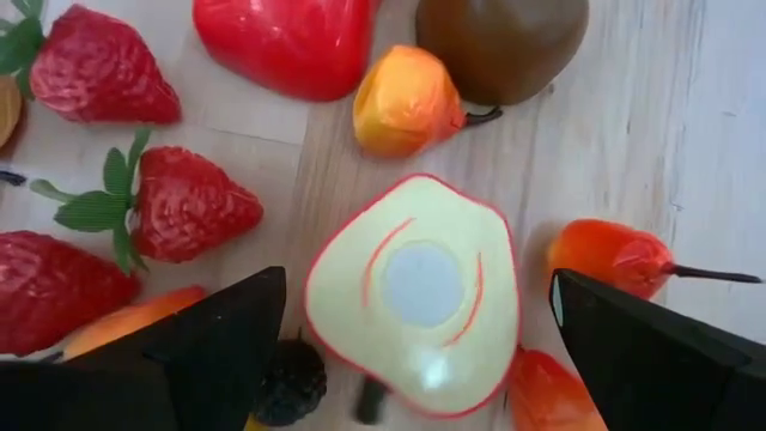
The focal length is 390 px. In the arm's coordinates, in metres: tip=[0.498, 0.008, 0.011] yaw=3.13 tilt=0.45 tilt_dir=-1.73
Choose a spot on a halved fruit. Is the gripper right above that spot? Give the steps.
Halved fruit: pixel (412, 293)
Where the gripper would land: (421, 282)
Offset right in the image ≈ -0.004 m
Offset up in the image ≈ -0.002 m
Image right, in the arm's axes = (cos(yaw), sin(yaw)) = (cos(3.13), sin(3.13)) = (-1.000, 0.012)
Image up, in the arm's axes = (-sin(yaw), cos(yaw)) = (-0.012, -1.000)
Move = offset right * image right + offset up * image up = -0.004 * (-1.000, 0.012) + (-0.002) * (-0.012, -1.000) = (0.004, 0.002) m
Goal = tip + move = (0.498, 0.008) + (0.004, 0.002) = (0.502, 0.010) m
Distance to move = sqrt(0.004^2 + 0.002^2) = 0.004 m
Lined up (within 0.02 m)? 0.004 < 0.02, so yes
